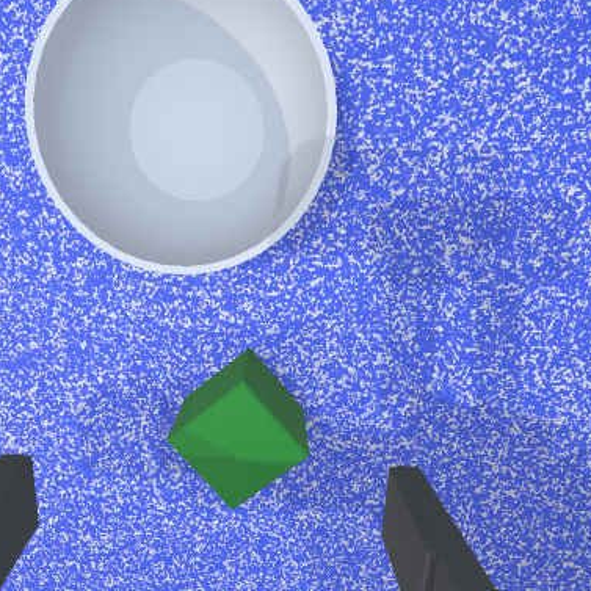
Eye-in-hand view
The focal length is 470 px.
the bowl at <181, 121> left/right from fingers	left 1.8 centimetres
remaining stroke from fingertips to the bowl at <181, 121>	8.8 centimetres
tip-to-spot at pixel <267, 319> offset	right 1.8 centimetres, up 2.3 centimetres, forward 8.8 centimetres
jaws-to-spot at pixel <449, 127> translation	right 8.9 centimetres, up 10.3 centimetres, forward 8.7 centimetres
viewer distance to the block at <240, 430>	17.7 centimetres
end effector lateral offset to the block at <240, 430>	right 0.7 centimetres
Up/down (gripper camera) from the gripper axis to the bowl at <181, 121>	up
